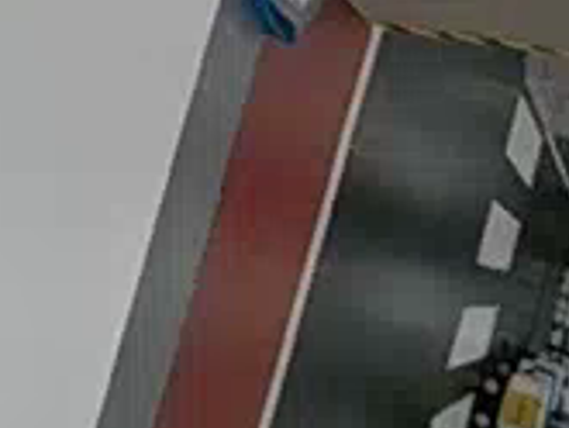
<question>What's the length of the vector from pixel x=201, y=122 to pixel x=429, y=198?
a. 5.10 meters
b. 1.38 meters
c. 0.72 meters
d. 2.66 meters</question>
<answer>d. 2.66 meters</answer>
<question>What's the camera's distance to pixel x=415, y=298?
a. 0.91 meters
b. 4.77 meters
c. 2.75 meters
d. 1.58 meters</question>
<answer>b. 4.77 meters</answer>
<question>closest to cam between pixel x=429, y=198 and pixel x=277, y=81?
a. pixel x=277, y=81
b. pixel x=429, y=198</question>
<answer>a. pixel x=277, y=81</answer>
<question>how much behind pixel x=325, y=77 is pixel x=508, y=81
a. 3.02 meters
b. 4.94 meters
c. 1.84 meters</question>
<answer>a. 3.02 meters</answer>
